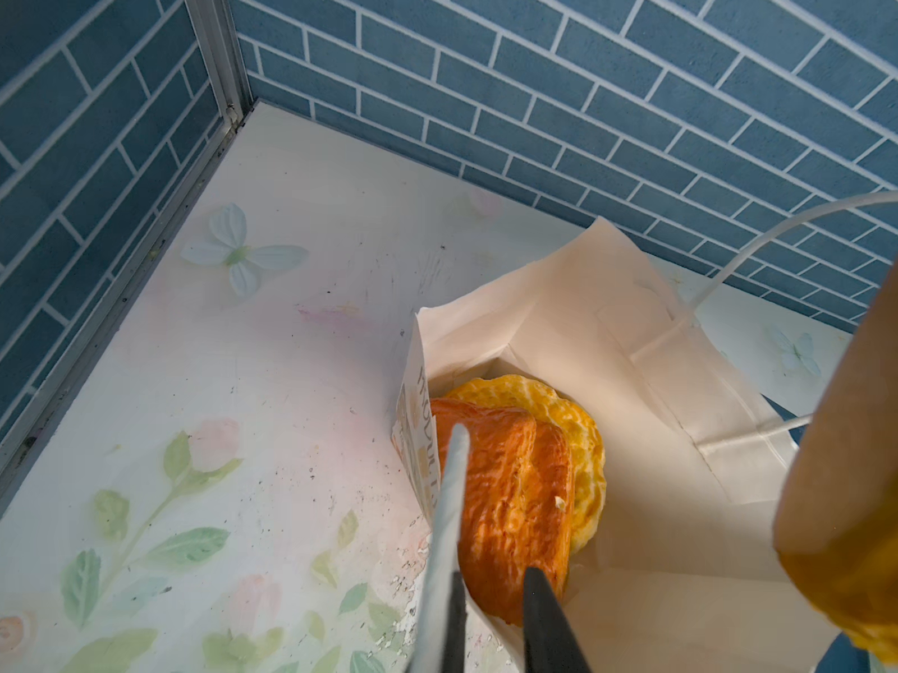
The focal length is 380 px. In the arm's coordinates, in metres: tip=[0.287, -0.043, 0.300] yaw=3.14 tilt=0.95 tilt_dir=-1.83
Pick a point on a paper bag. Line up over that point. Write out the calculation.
Paper bag: pixel (644, 622)
Spot straight below the gripper: (383, 567)
Error right in the image: about 0.143 m
Error up in the image: about -0.029 m
Image right, in the arm's axes = (cos(yaw), sin(yaw)) = (cos(3.14), sin(3.14)) = (-1.000, 0.002)
Image up, in the arm's axes = (-sin(yaw), cos(yaw)) = (-0.002, -1.000)
Move = error right * image right + error up * image up = 0.143 * (-1.000, 0.002) + (-0.029) * (-0.002, -1.000) = (-0.143, 0.029) m
Goal = tip + move = (0.287, -0.043) + (-0.143, 0.029) = (0.144, -0.014) m
Length of the move = sqrt((-0.143)^2 + 0.029^2) = 0.146 m
Already lined up (within 0.02 m)? 0.146 >= 0.02, so no
